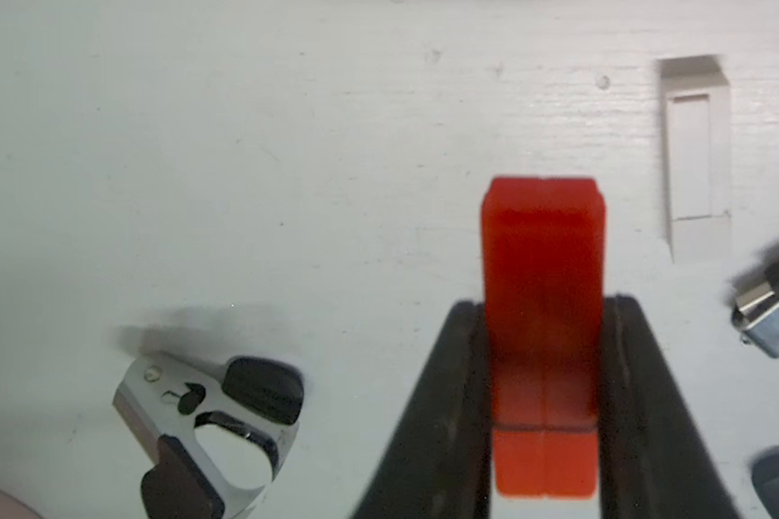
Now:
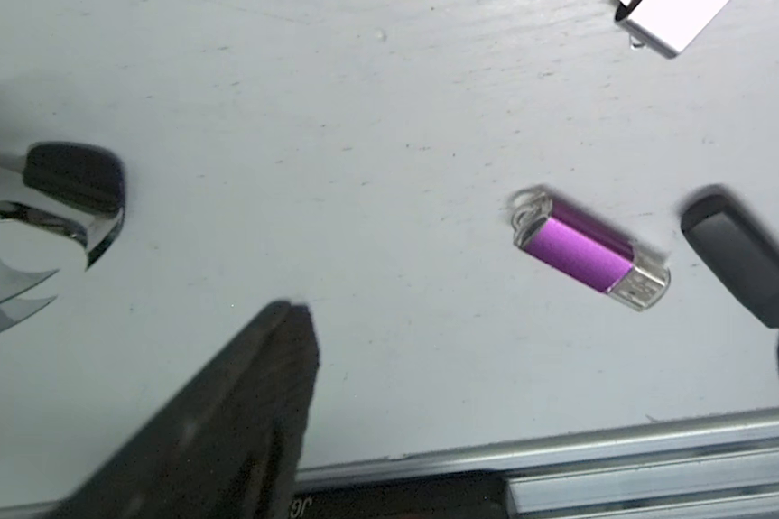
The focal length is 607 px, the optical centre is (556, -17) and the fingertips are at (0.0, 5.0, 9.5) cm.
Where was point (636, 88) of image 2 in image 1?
[735, 367]
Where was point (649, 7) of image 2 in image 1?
[765, 323]
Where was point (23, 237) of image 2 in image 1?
[226, 446]
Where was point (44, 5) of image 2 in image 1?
[286, 258]
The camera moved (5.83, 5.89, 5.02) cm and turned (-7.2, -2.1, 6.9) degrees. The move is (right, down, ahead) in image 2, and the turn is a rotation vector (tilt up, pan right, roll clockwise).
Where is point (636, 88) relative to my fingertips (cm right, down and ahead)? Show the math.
Match in image 1: (735, 367)
Lens distortion: small, but non-square pixels can throw off triangulation
Depth by eye ≈ 16.3 cm
Right of the camera = (x − centre x) × depth / focal length = (636 − 556) × 16.3 / 607 = 2.1 cm
Down from the camera = (y − centre y) × depth / focal length = (88 − (-17)) × 16.3 / 607 = 2.8 cm
Offset = (right, down, depth) − fingertips = (2.1, 2.8, 16.3) − (0.0, 5.0, 9.5) = (2.1, -2.2, 6.8) cm
Between the fingers? no
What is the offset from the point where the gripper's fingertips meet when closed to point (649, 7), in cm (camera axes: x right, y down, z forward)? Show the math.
Match in image 1: (765, 323)
Lens distortion: small, but non-square pixels can throw off triangulation
Depth by eye ≈ 14.2 cm
Right of the camera = (x − centre x) × depth / focal length = (649 − 556) × 14.2 / 607 = 2.2 cm
Down from the camera = (y − centre y) × depth / focal length = (7 − (-17)) × 14.2 / 607 = 0.6 cm
Offset = (right, down, depth) − fingertips = (2.2, 0.6, 14.2) − (0.0, 5.0, 9.5) = (2.2, -4.4, 4.7) cm
Between the fingers? no
